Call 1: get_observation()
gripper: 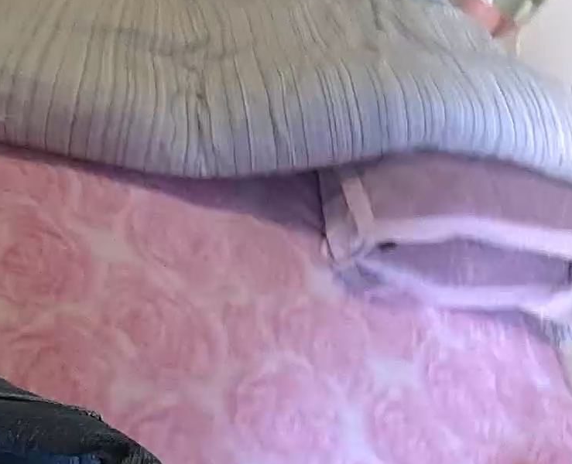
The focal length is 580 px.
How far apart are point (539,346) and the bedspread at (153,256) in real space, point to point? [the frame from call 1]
Approx. 560 millimeters
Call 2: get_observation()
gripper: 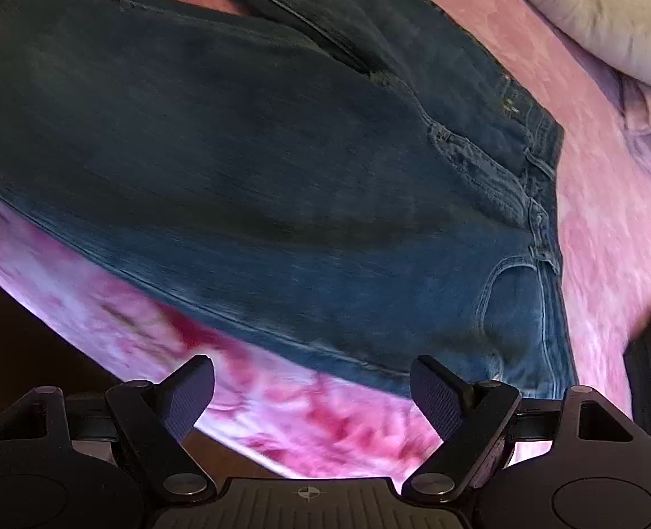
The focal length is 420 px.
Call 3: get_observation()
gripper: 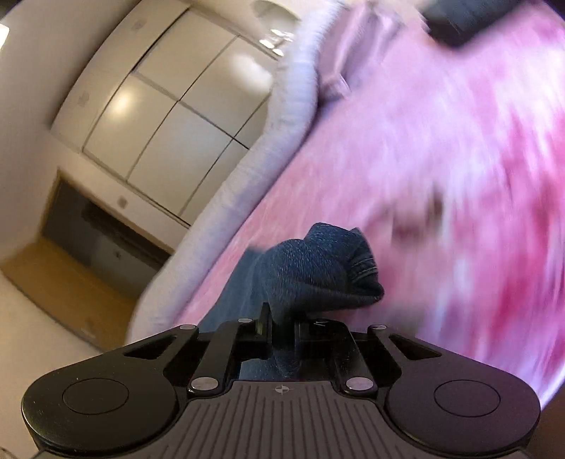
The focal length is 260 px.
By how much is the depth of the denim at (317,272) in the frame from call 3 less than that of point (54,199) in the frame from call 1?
426 millimeters
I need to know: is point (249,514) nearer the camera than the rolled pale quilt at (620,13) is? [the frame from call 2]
Yes
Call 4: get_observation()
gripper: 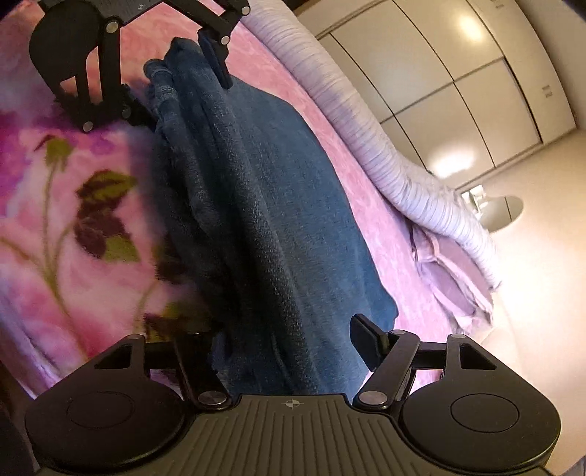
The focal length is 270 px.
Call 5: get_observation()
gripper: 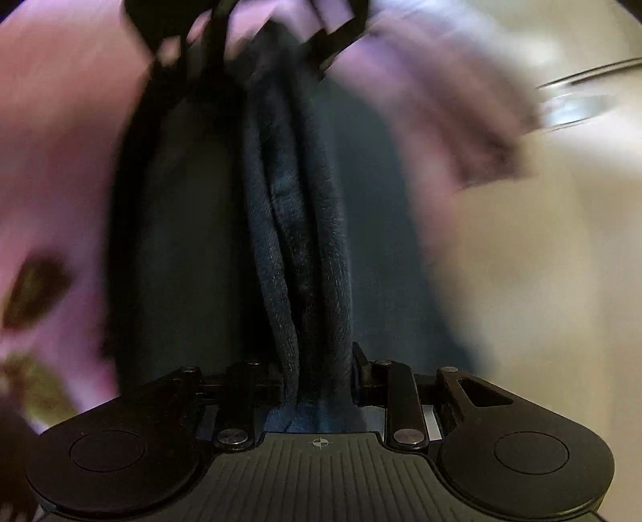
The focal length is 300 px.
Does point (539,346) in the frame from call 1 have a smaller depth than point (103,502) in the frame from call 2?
No
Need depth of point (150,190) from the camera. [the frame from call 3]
Approx. 2119 millimeters
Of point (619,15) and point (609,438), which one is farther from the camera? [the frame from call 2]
Point (619,15)
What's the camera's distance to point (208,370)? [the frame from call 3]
Approx. 63 millimeters
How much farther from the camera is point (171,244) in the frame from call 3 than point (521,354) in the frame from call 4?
1605 millimeters
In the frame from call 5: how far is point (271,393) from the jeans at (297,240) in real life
Approx. 55 millimeters
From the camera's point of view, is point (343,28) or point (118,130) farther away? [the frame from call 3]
Point (118,130)
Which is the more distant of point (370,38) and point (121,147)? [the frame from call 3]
Point (121,147)
